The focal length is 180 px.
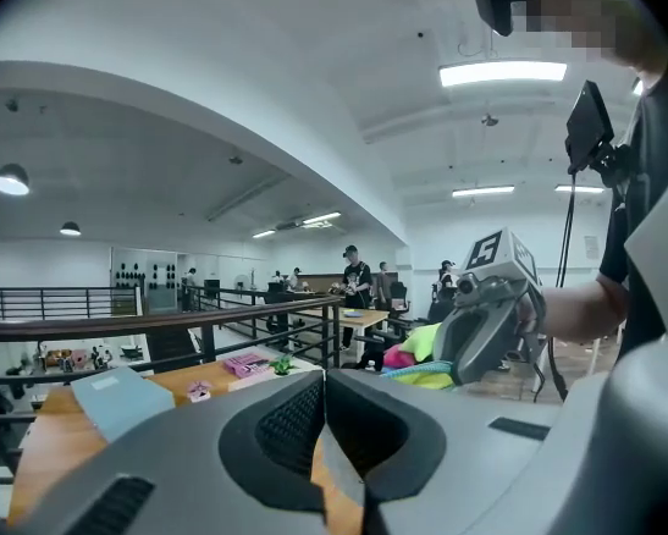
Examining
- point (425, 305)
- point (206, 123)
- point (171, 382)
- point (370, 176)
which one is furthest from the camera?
point (425, 305)

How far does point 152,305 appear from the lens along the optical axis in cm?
443.0

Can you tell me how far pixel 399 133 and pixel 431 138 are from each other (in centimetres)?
66.6

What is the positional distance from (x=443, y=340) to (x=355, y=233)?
5.499m

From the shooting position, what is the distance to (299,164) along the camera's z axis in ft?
4.580

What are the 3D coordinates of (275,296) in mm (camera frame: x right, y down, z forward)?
(-782, 381, 2369)

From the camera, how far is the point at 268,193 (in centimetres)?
417.1

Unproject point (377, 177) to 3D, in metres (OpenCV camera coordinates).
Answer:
(0.764, -1.549, 3.028)

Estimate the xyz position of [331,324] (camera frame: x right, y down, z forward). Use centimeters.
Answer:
(-2.2, 59.5, 187.7)

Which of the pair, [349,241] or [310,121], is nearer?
[310,121]

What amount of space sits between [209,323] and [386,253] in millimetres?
4852

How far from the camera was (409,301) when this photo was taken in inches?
184.62

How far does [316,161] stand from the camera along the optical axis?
61.45 inches

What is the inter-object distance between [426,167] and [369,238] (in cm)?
250.5

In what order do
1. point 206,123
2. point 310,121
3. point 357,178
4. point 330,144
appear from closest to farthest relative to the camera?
1. point 206,123
2. point 310,121
3. point 330,144
4. point 357,178

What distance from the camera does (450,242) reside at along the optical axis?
14.059ft

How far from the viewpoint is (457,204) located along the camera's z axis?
4.173 meters

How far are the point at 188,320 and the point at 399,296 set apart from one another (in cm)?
464.7

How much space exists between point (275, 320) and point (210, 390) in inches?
82.79

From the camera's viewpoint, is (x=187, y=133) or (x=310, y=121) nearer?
(x=310, y=121)

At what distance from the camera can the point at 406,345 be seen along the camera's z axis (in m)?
1.108

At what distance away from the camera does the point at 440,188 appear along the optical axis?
3702 mm

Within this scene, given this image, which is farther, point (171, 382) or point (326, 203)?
point (326, 203)
